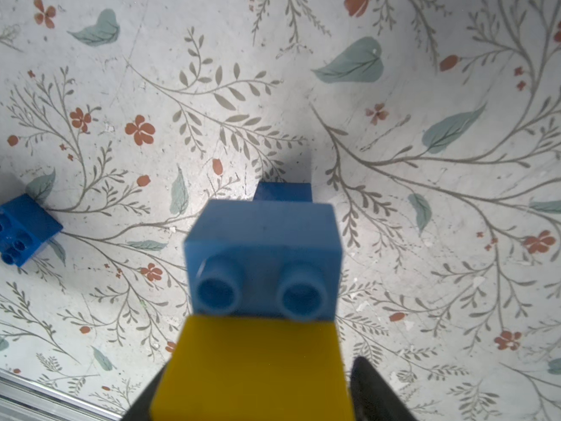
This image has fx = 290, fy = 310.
Would it be wrong to deny that the small blue brick at 271,191 is to the left of the blue block at 20,226, from the camera's perspective? No.
Suppose the image is rotated so its right edge becomes the top edge. Would the blue block at 20,226 be above or below the small blue brick at 271,191? Below.
